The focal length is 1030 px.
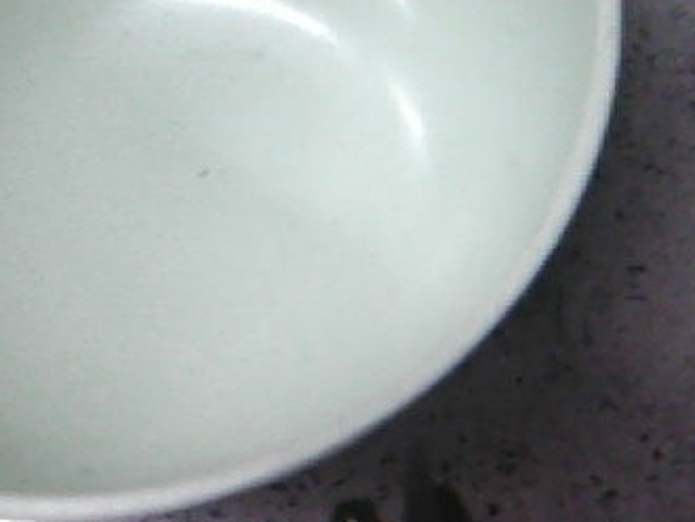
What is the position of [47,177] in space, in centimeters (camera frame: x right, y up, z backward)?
(-5.2, 1.4, -18.4)

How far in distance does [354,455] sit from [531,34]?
71mm

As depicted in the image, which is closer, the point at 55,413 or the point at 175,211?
the point at 55,413

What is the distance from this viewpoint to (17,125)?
7.31 inches

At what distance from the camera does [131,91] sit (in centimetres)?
18.9

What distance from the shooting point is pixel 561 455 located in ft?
0.53

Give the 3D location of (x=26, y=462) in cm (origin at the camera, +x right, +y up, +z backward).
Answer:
(-4.5, -2.8, -14.5)

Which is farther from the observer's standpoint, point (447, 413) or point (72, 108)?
point (72, 108)

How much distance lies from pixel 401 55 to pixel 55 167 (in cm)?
6.4

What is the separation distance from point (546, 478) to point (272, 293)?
0.05 m

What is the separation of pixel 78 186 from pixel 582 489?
3.94 inches

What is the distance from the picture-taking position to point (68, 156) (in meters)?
0.19

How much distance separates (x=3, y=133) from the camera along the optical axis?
18.5 centimetres

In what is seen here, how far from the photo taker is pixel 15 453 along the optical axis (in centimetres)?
14.7

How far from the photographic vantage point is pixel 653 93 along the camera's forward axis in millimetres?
182

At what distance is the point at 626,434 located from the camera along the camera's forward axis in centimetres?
16.2

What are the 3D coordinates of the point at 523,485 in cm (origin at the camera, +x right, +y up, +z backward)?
(2.8, -3.6, -16.1)

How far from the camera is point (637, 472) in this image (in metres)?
0.16

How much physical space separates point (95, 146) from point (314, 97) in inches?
1.57

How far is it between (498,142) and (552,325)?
34mm

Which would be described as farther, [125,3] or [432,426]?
[125,3]
